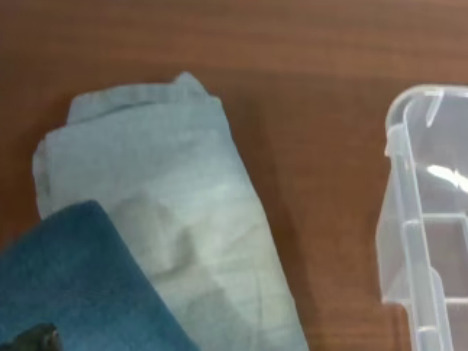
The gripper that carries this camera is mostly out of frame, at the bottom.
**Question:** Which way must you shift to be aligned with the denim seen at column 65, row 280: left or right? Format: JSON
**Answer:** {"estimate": "left"}

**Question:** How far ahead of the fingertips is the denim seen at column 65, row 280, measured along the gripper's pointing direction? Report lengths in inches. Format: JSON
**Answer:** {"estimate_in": 4.8}

